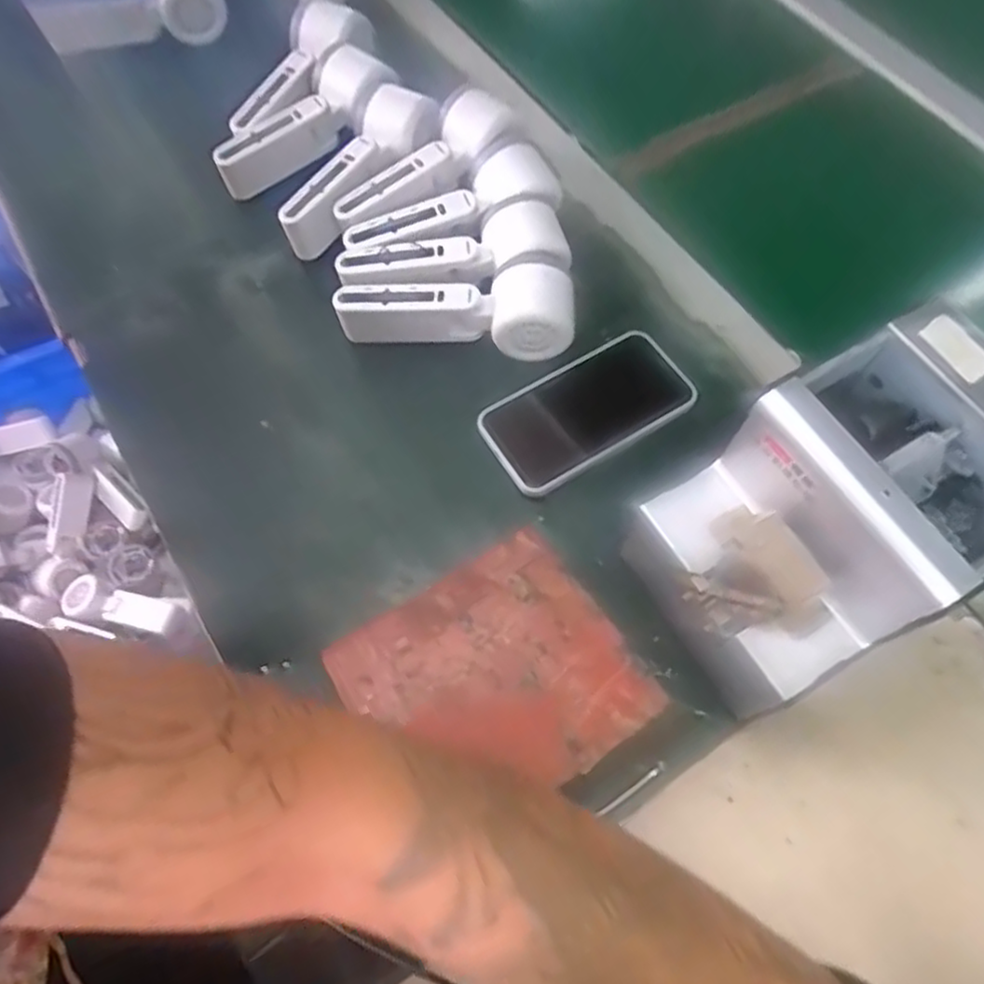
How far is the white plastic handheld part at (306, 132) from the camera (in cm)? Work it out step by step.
Endpoints: (228, 191), (384, 63)
True size ≈ 15.6 cm
Apparent size = √((384 - 228)² + (191 - 63)²) = 202 px
Focal length ≈ 710 px
Distance from the camera = focal length × true size / apparent size = 710 × 15.6 / 202 = 54.8 cm
